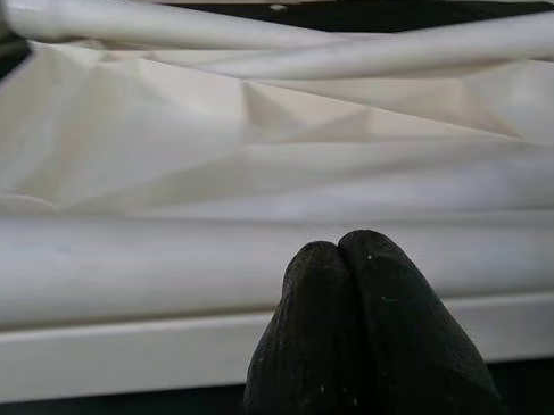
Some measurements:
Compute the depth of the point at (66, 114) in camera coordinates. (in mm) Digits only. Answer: 314
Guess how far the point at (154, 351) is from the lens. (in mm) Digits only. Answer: 162
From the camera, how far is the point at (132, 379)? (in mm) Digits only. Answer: 168
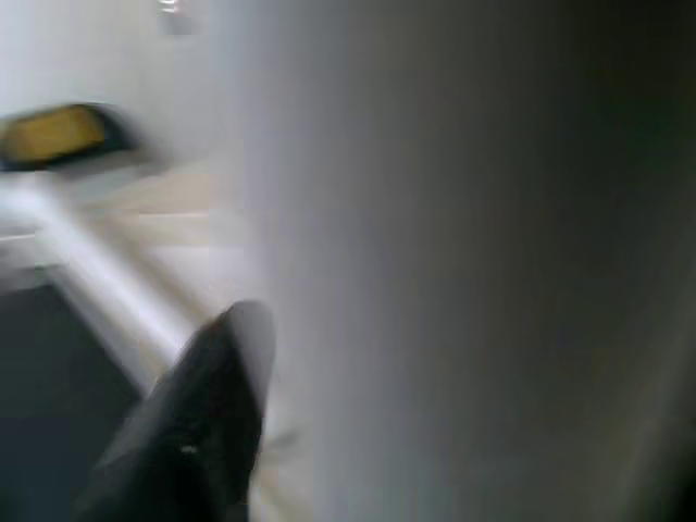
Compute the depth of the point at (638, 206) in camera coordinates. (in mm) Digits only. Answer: 113
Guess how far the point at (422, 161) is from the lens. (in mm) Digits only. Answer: 92
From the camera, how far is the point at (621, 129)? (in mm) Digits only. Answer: 81
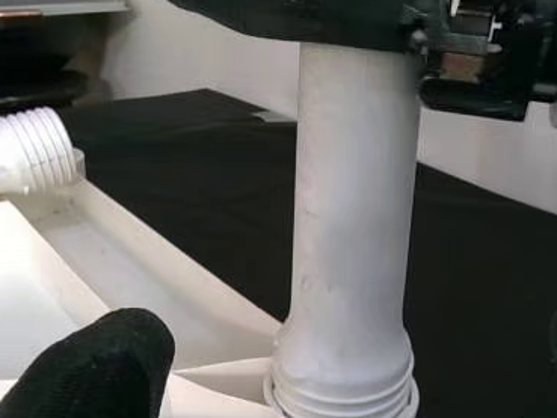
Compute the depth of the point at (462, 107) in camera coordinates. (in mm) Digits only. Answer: 155
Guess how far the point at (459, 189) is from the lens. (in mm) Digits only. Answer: 536
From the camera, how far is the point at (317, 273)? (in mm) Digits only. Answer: 193
